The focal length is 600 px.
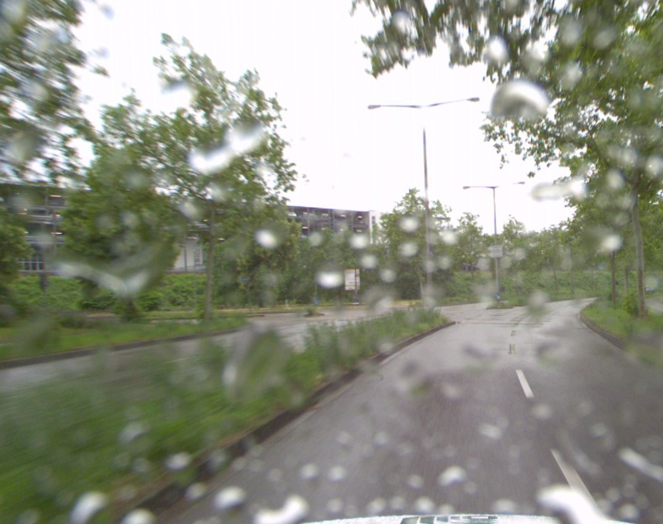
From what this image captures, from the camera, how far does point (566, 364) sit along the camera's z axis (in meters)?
12.2

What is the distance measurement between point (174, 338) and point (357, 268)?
4619 centimetres

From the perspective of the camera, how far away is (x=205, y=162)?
2492 centimetres

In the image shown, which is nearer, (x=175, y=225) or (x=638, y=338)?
(x=638, y=338)

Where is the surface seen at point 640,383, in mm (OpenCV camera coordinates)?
(5200, 2012, 9192)

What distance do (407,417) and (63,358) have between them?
37.6 feet

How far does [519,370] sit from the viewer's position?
11.1 metres

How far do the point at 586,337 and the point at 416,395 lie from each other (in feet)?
40.4

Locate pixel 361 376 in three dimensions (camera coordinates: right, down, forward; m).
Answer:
(0.62, 2.11, 11.08)

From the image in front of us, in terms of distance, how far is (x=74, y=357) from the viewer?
16.3 metres

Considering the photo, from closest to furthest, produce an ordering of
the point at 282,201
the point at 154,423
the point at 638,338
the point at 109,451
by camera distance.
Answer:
the point at 109,451, the point at 154,423, the point at 638,338, the point at 282,201

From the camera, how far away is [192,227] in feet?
96.1

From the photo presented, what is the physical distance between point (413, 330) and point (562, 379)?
980 cm

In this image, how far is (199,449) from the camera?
17.3 ft

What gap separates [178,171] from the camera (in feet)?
81.3

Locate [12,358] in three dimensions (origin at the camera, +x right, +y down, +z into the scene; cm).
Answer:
(-694, 217, 1490)

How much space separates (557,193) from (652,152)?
16.7m

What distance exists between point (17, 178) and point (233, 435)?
558 inches

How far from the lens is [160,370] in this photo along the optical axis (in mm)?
6941

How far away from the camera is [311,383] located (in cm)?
841

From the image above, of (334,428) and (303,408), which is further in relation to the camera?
(303,408)

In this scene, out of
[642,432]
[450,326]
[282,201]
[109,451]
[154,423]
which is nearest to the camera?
[109,451]

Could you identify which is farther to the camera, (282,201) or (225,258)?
(225,258)
